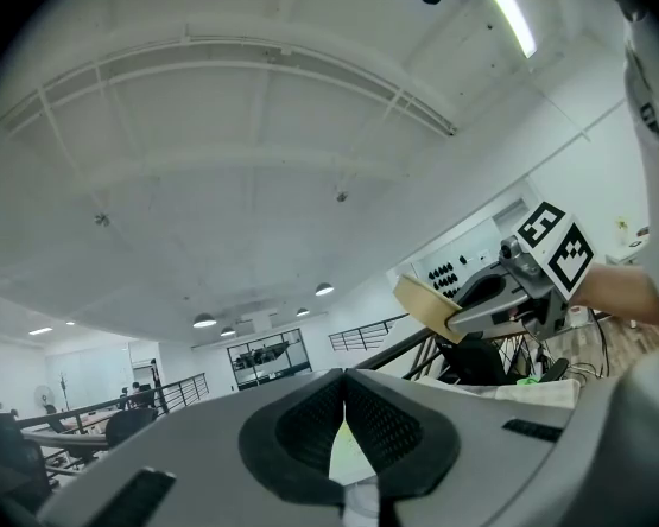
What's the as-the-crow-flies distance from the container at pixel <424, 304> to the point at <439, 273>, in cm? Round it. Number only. 576
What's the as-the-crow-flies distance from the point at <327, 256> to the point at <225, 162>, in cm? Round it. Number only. 369
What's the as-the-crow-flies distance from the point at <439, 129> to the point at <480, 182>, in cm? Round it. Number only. 106
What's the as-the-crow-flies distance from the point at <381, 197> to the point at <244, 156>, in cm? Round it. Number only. 292
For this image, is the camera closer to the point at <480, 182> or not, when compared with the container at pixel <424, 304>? nope
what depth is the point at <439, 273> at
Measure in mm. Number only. 4962
